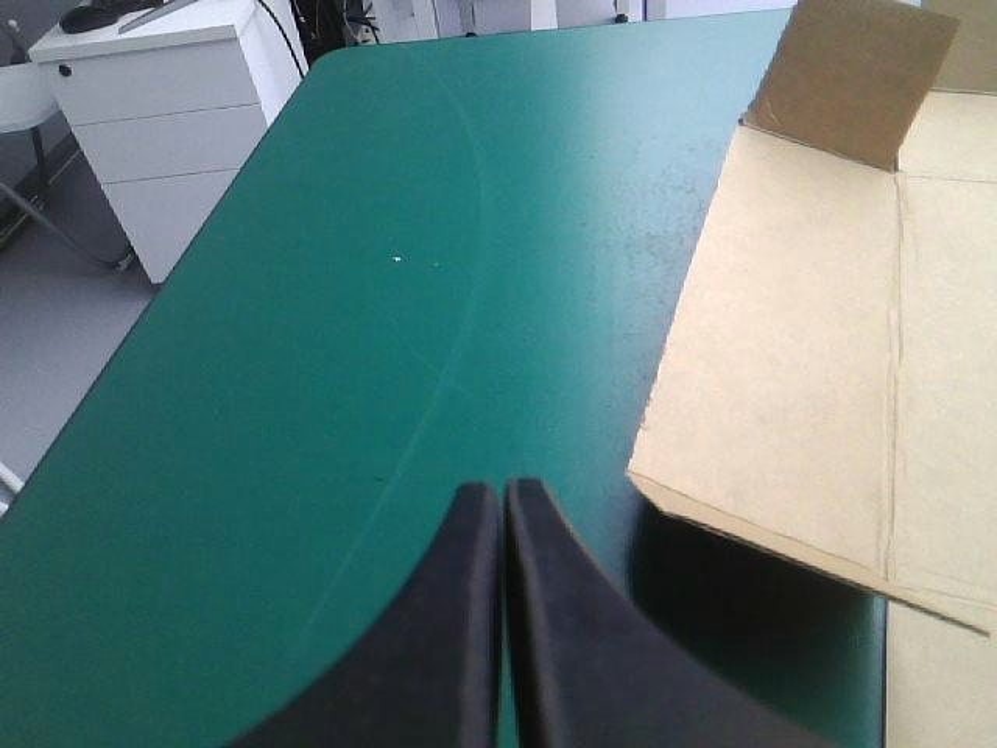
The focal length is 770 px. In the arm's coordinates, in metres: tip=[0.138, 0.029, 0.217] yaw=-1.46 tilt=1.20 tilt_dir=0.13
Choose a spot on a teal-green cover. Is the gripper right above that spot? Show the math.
Teal-green cover: at (390, 312)
Going straight down, the gripper lands: below the picture
Error right in the picture ≈ -0.064 m
Error up in the picture ≈ 0.262 m
Picture right, in the arm's axes = (cos(yaw), sin(yaw)) = (cos(-1.46), sin(-1.46)) = (0.111, -0.994)
Picture up, in the arm's axes = (-sin(yaw), cos(yaw)) = (0.994, 0.111)
Move = error right · picture right + error up · picture up = -0.064 · (0.111, -0.994) + 0.262 · (0.994, 0.111) = (0.253, 0.093) m
Target = tip + move = (0.138, 0.029) + (0.253, 0.093) = (0.391, 0.122) m
Distance to move = √(0.253² + 0.093²) = 0.270 m
Lined up (within 0.02 m)? 0.270 ≥ 0.02, so no
